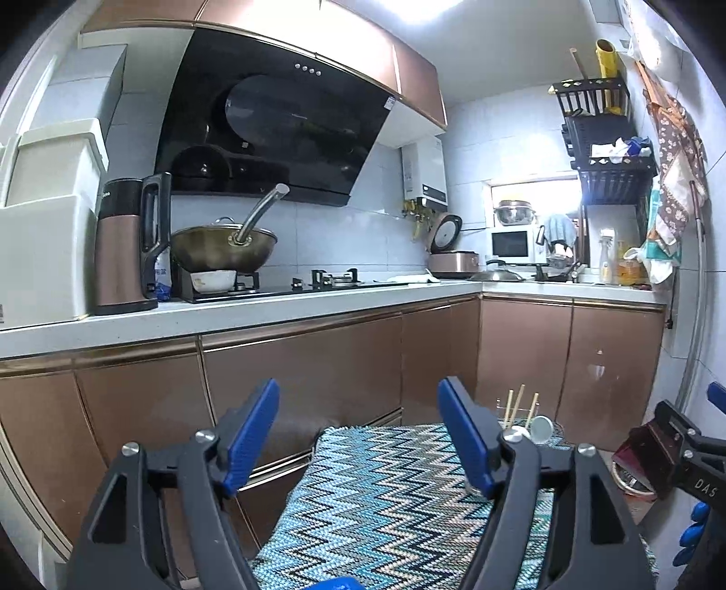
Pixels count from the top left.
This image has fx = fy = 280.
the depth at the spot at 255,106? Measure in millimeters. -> 664 mm.
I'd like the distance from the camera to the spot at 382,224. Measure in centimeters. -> 153.9 cm.
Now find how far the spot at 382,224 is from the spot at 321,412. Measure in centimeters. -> 117.4 cm.
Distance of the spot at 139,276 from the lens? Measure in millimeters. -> 392 mm.
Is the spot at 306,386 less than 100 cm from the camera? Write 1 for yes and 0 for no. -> 1
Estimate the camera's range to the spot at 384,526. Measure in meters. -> 0.339 m.
